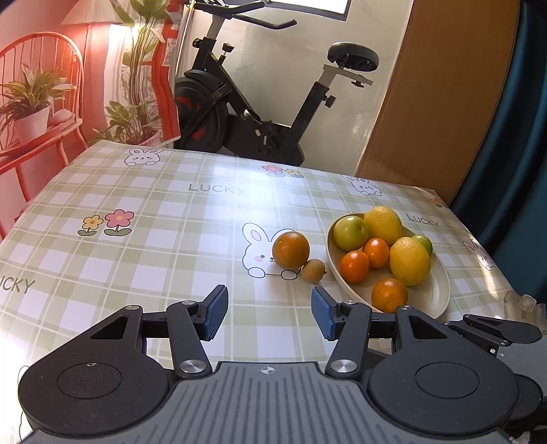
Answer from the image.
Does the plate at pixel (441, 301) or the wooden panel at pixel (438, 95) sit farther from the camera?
The wooden panel
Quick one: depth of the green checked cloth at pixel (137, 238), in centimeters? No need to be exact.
28 centimeters
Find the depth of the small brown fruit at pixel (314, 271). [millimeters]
274 millimeters
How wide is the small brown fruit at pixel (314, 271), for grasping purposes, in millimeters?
25 millimeters
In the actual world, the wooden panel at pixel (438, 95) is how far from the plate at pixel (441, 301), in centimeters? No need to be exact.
54 centimeters
